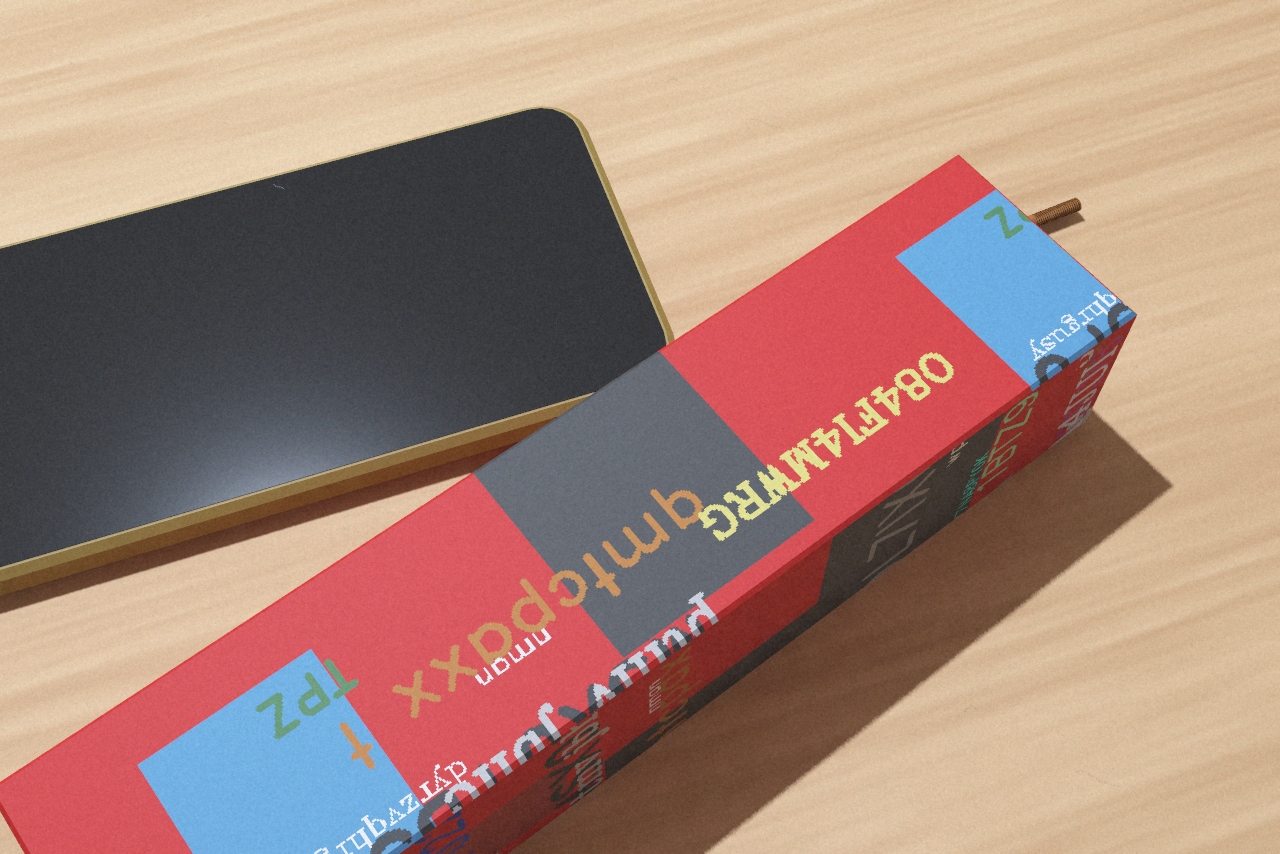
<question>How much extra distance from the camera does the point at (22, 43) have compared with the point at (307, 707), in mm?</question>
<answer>118 millimeters</answer>
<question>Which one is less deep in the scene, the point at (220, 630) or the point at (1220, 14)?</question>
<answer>the point at (220, 630)</answer>
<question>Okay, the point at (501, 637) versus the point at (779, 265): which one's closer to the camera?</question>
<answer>the point at (501, 637)</answer>
